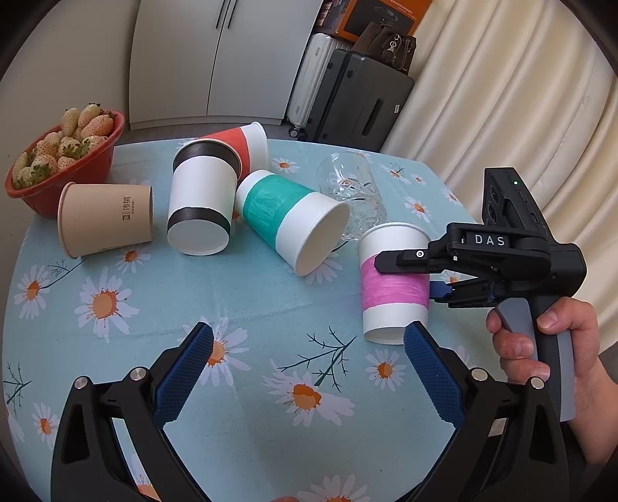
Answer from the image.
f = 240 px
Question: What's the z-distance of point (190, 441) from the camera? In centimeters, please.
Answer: I'd say 10.8 cm.

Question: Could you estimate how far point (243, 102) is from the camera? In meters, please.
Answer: Roughly 1.184 m.

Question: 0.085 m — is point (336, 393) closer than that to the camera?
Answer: No

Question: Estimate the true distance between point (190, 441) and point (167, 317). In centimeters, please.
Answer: They're about 9.5 cm apart.

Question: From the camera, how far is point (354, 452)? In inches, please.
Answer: Looks like 5.2 in.

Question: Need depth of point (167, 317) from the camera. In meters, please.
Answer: I'd say 0.156 m.

